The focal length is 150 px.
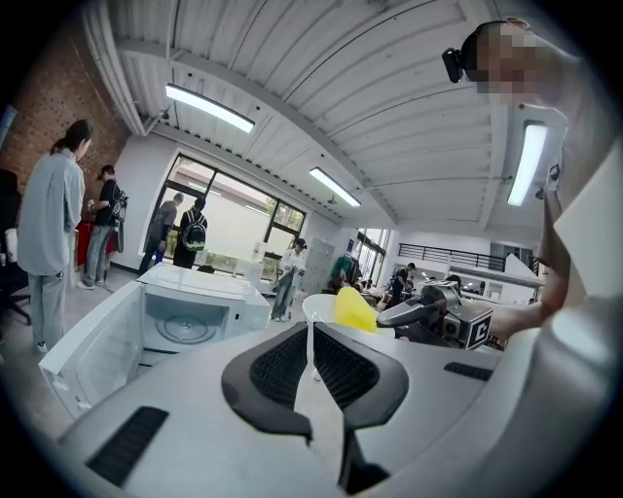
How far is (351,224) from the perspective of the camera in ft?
14.33

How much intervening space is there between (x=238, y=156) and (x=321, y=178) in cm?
201.7

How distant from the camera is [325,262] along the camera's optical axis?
4175 mm

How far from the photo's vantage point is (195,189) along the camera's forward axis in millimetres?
2590

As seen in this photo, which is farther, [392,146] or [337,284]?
[337,284]

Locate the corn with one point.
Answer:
[352, 309]

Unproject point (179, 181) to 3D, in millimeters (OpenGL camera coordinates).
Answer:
(-2798, 1496, -2353)

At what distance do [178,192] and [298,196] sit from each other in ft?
9.18

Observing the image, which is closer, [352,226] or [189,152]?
[189,152]

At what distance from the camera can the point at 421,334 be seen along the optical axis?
0.680 feet

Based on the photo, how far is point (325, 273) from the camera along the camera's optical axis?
4.26 metres

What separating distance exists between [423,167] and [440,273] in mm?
6074

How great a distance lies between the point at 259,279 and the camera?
307.3 centimetres

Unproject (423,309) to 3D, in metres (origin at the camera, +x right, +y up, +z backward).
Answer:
(0.192, -0.099, -0.203)

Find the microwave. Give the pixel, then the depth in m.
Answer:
(195, 311), 0.533 m

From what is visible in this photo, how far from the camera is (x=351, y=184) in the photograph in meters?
2.67

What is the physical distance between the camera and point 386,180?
7.219 ft

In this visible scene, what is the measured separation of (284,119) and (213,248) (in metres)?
2.97

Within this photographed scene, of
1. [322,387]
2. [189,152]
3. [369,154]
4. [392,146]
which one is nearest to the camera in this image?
[322,387]
